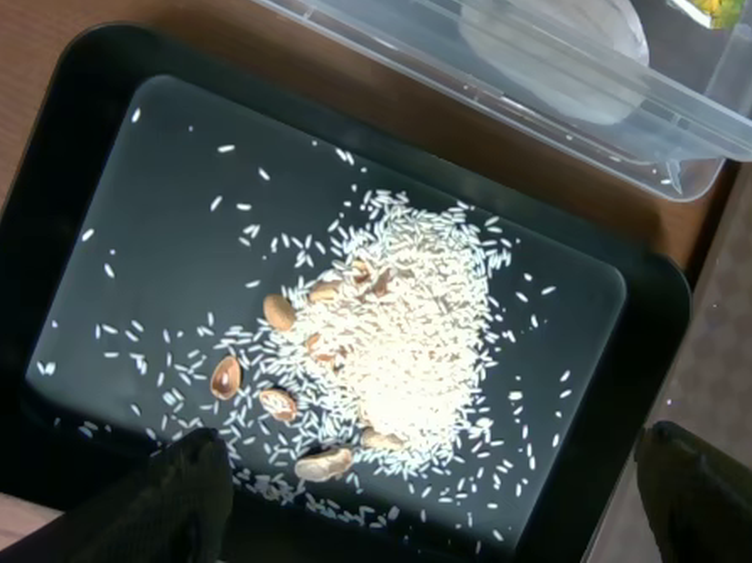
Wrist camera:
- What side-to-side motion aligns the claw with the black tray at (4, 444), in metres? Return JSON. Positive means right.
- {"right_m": -0.183}
